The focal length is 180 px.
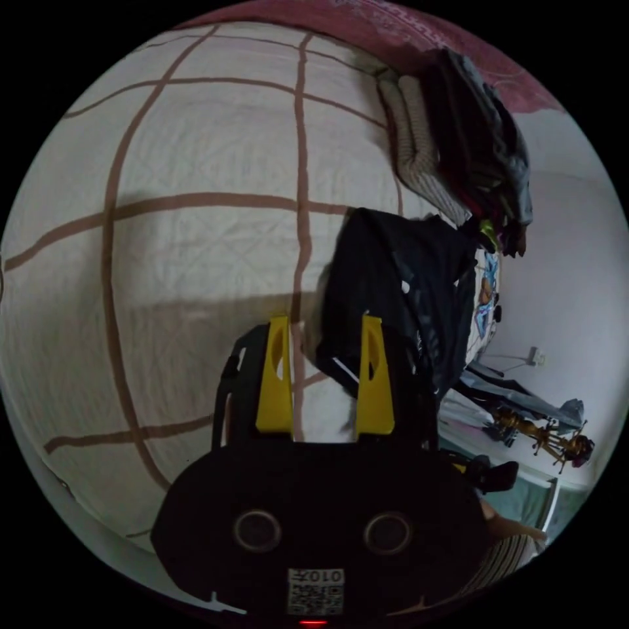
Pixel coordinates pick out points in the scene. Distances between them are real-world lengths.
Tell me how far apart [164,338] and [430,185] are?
0.475m

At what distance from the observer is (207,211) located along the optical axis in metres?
0.137

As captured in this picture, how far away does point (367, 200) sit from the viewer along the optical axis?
238 mm

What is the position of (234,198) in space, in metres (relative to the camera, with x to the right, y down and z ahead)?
(-0.080, -0.119, 0.147)

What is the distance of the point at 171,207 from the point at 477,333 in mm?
1401

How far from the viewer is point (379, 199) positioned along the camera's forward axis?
9.91 inches

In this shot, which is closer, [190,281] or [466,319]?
[190,281]

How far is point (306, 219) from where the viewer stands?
0.192 m

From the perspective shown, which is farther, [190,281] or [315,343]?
[315,343]

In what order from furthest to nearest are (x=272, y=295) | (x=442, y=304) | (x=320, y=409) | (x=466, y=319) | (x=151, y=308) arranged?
(x=466, y=319) → (x=442, y=304) → (x=320, y=409) → (x=272, y=295) → (x=151, y=308)

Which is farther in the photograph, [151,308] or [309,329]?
[309,329]

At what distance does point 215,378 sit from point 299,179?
9.30 inches

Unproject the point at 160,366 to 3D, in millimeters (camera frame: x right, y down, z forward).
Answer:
(-148, 44, 134)

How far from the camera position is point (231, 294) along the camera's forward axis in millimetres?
165

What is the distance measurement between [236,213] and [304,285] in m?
0.106

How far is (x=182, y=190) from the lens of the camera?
0.393 feet

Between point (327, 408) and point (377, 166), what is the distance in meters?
0.412

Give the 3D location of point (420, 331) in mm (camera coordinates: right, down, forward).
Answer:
(233, 28, 374)

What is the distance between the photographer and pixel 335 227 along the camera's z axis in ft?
0.703

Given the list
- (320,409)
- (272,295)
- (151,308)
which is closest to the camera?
(151,308)

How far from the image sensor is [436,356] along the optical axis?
0.449 metres

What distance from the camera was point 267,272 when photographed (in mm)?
180

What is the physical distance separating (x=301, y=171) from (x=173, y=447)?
0.351 meters
